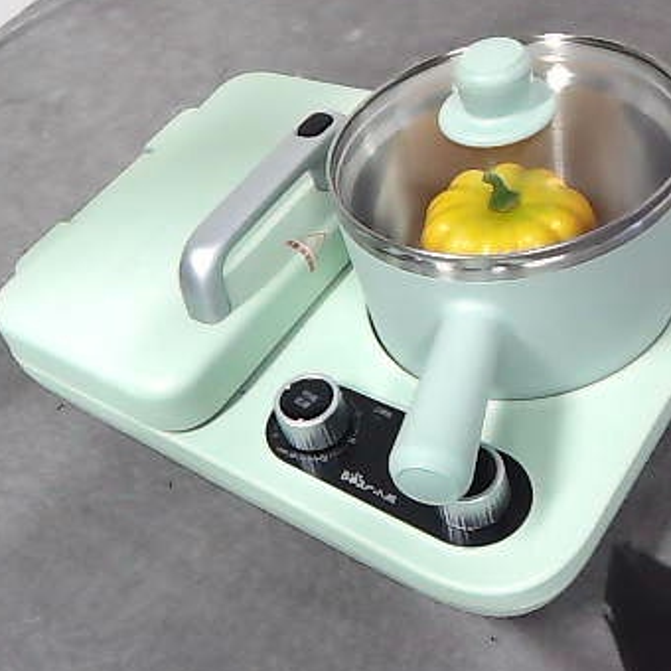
Query: Along the approach axis, how far is the pumpkin at (510, 210) ahead of the jaws (millimetres)?
Result: 310mm
Query: Measure the sideways offset of the pumpkin at (510, 210) from the jaws. Give it in millimetres.
Result: right: 109mm
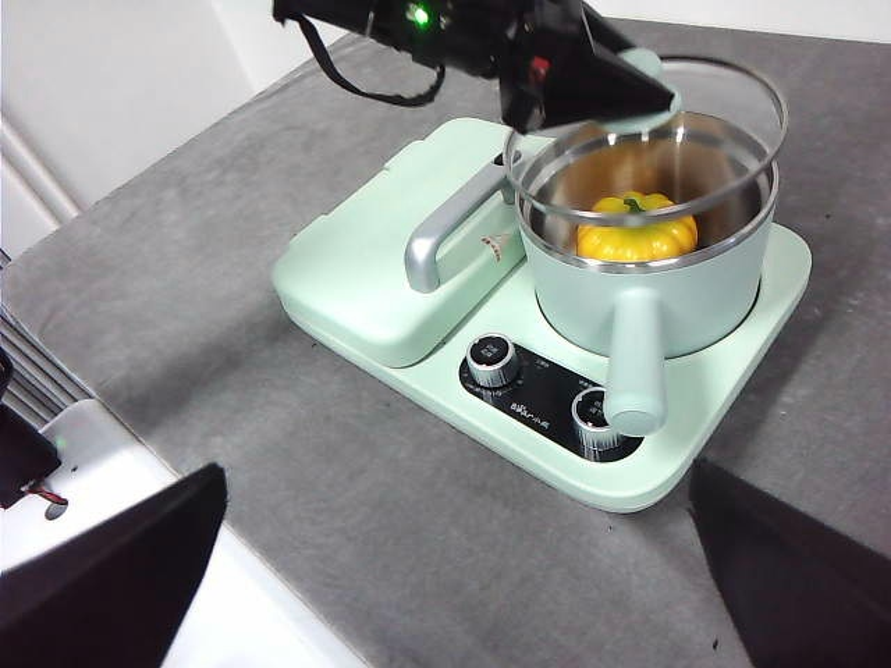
Query: Along the approach axis, how far is the dials at (490, 361) ahead of the jaws (millimetres)?
Result: 273mm
Query: Measure the sideways offset of the dials at (490, 361) from the jaws. Give it in millimetres.
Result: right: 22mm
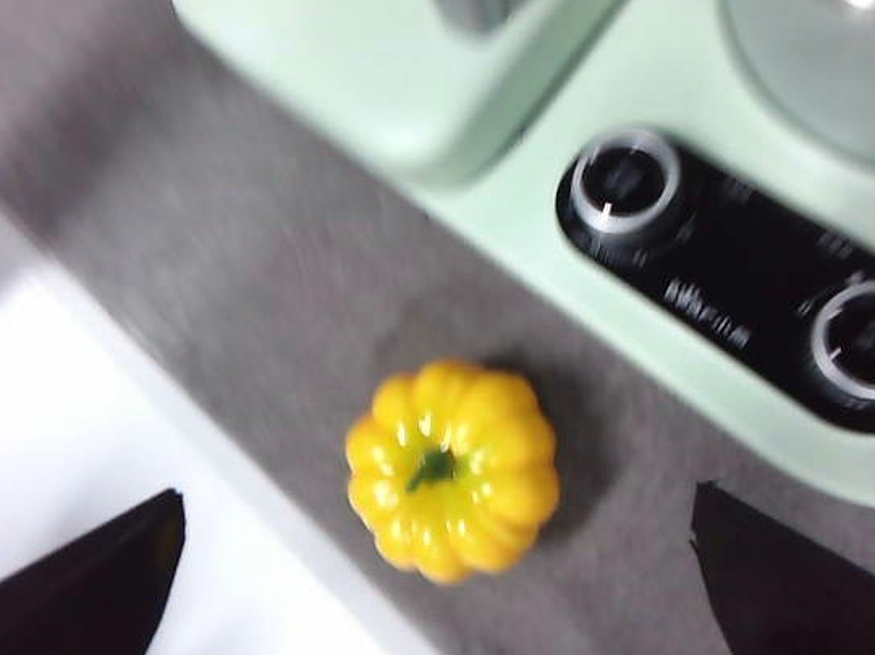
Query: Along the approach axis, how far is the pumpkin at (452, 468) ahead of the jaws (millimetres)?
Result: 127mm
Query: Measure the sideways offset of the pumpkin at (452, 468) from the jaws. Give it in millimetres.
Result: right: 4mm
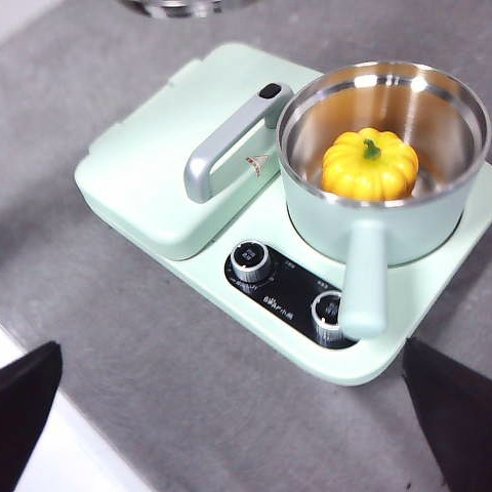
Query: Along the approach axis, how far is the open pot at (386, 164) ahead of the jaws (millimetres)?
Result: 268mm
Query: Measure the sideways offset of the open pot at (386, 164) from the jaws. Give it in millimetres.
Result: right: 125mm
